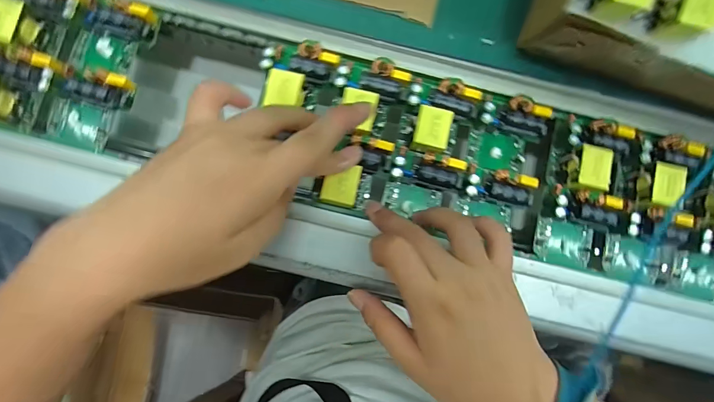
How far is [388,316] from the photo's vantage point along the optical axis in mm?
218

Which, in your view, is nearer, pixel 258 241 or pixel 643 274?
pixel 258 241

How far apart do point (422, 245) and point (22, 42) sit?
1.026ft

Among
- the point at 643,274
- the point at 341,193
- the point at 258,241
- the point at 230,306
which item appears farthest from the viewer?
the point at 230,306

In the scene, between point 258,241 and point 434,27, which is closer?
point 258,241

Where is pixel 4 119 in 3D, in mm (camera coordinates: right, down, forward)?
(-248, -57, 233)

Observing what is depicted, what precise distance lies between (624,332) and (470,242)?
153 mm

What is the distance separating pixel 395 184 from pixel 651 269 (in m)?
0.205

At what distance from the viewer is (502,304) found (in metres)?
0.197

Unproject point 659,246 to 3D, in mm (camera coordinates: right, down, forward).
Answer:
(224, 34, 244)

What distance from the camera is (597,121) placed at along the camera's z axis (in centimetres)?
24.9

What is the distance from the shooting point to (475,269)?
0.197 metres

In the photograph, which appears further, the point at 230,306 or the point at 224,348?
the point at 224,348

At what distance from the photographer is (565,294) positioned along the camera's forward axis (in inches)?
9.31

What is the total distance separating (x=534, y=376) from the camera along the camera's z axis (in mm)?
191

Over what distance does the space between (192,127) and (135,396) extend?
1.932 feet

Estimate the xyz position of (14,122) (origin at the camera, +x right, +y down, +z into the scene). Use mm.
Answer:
(-246, -56, 237)

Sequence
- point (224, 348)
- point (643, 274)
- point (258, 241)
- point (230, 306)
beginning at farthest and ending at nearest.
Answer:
point (224, 348) > point (230, 306) > point (643, 274) > point (258, 241)

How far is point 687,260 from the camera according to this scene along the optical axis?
0.249 metres

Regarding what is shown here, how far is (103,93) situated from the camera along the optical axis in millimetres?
232

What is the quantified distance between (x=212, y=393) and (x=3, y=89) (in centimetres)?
70.4

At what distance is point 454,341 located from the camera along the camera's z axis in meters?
0.189

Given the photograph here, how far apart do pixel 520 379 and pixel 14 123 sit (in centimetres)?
37.7
